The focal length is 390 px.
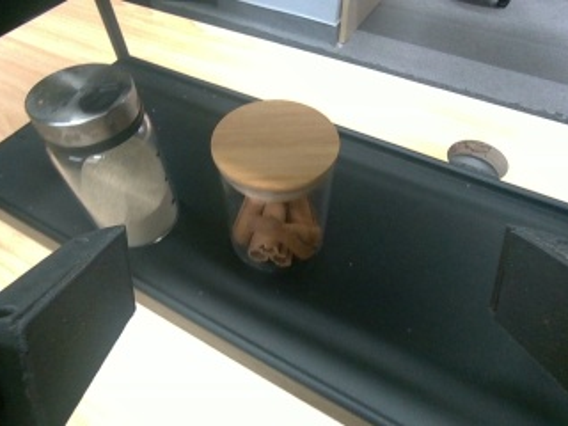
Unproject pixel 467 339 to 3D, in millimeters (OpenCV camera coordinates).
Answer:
(105, 73, 221)

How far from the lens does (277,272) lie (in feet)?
0.806

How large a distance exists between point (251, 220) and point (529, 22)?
1978 mm

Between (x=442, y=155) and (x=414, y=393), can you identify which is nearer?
(x=414, y=393)

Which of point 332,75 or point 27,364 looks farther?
point 332,75

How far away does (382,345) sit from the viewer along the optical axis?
219mm

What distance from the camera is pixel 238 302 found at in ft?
0.766

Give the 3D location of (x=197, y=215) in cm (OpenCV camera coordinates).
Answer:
(-6.1, 0.2, 27.2)

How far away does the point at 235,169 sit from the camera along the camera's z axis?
0.184 meters

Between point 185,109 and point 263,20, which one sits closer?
point 185,109

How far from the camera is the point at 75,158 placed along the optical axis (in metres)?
0.189

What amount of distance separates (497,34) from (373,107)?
62.89 inches

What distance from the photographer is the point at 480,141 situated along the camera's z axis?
33.7 cm

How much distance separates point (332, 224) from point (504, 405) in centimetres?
14.0

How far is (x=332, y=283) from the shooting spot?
0.242 m

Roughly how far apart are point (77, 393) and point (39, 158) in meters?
0.288

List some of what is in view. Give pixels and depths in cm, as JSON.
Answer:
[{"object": "wooden lid", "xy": [276, 181], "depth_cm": 18.0}, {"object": "metal lid", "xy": [82, 103], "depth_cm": 18.2}]

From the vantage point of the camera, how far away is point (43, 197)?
10.87 inches
